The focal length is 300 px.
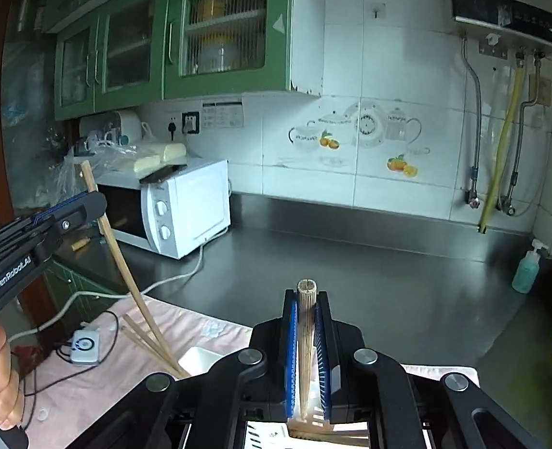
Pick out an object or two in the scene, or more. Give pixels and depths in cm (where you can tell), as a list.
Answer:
- pink cloth (100,379): 42.0 cm
- soap bottle (527,266): 62.2 cm
- pale bamboo chopstick (305,289)
- steel counter (351,254): 91.1 cm

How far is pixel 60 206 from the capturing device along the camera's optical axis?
0.154 metres

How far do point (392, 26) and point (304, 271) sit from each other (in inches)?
31.35

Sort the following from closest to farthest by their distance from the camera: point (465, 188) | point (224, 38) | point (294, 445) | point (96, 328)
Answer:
point (294, 445), point (96, 328), point (224, 38), point (465, 188)

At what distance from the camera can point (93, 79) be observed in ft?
2.667

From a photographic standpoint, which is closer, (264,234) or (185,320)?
(185,320)

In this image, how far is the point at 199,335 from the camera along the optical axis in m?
0.556

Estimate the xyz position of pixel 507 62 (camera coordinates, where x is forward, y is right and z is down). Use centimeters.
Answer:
(59.8, 69.4, -50.4)

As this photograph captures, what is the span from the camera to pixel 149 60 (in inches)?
28.66

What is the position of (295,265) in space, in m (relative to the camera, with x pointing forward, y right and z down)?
(0.847, 0.055, 0.119)

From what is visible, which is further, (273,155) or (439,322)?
(273,155)

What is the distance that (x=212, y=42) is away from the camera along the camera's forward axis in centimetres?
74.4

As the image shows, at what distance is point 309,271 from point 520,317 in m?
0.613

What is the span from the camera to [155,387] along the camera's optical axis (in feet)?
0.207

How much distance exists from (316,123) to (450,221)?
0.552 m

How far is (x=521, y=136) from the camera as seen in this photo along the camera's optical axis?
2.100 feet

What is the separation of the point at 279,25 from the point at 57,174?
3.633ft

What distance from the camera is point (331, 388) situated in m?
0.067
